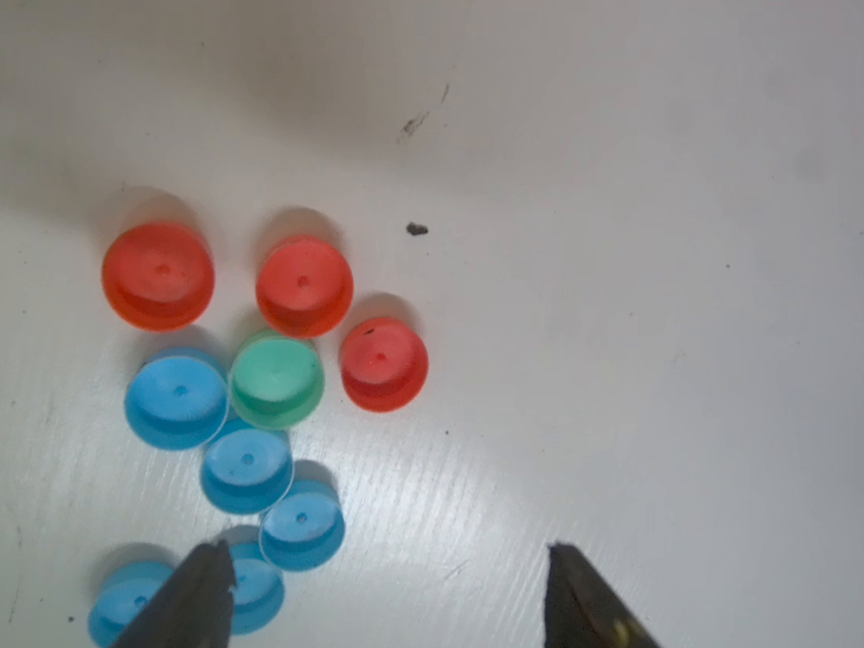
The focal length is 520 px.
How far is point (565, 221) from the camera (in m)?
0.162
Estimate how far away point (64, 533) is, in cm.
14.8
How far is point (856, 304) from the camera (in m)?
0.203
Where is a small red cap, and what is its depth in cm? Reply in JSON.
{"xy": [304, 286], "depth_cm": 14.5}
